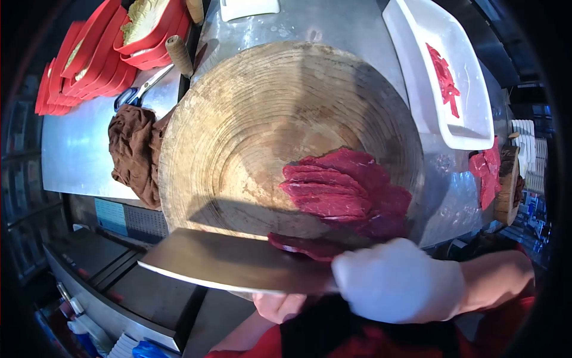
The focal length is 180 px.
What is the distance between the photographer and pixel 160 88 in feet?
0.932

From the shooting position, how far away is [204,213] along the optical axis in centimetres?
23.2

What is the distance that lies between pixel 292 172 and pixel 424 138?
37.1cm

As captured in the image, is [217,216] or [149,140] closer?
[217,216]

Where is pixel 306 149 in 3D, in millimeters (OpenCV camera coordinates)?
(33, -39, 225)

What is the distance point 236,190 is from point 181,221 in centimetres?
9.8

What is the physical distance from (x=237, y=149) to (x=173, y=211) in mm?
128

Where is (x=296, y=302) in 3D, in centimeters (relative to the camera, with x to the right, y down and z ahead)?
(1.7, 12.7, 16.0)

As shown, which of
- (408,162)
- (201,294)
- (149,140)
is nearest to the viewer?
(408,162)

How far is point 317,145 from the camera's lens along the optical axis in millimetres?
225

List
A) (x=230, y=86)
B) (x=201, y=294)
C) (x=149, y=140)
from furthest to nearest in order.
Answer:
(x=201, y=294)
(x=149, y=140)
(x=230, y=86)

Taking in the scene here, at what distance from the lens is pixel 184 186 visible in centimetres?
22.4

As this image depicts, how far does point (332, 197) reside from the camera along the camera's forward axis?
0.207 metres

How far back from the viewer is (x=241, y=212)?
0.234 meters

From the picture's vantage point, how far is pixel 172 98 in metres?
0.288

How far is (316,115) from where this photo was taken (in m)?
0.219

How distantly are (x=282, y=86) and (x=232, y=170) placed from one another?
0.125 meters

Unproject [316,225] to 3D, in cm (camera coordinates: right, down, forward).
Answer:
(5.0, 6.2, 24.0)

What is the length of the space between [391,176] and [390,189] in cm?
2.0

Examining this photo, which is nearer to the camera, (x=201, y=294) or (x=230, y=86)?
(x=230, y=86)

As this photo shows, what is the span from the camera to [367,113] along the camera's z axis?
0.722 feet

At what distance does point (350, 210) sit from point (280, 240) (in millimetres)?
97
